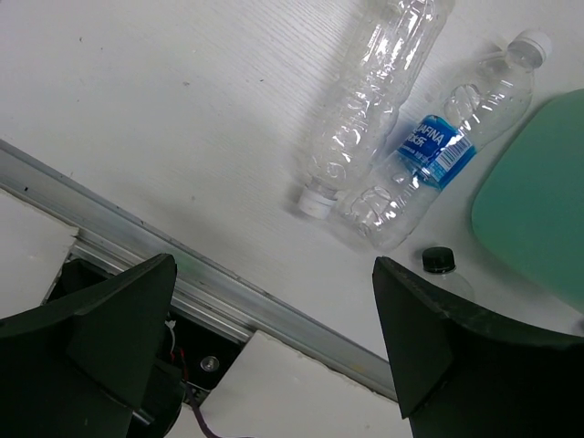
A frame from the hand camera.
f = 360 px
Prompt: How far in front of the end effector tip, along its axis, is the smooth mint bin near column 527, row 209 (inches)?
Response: Still 4.7 inches.

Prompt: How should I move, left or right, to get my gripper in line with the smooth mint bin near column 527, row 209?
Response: Easy: right.

